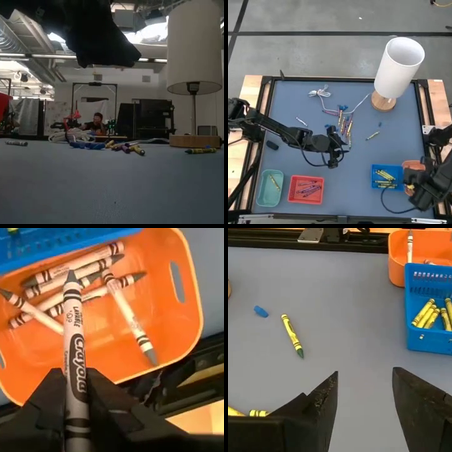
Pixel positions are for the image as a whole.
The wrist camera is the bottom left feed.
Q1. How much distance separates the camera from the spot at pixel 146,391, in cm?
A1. 25 cm from the camera.

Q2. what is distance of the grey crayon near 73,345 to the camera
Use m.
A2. It's roughly 0.10 m from the lens.

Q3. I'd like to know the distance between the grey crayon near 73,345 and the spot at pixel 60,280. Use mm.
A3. It's about 131 mm.

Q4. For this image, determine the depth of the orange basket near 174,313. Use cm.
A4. 23 cm, roughly.

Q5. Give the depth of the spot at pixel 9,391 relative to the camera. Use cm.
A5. 18 cm or so.

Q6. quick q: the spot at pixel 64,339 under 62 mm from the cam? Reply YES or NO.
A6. NO.

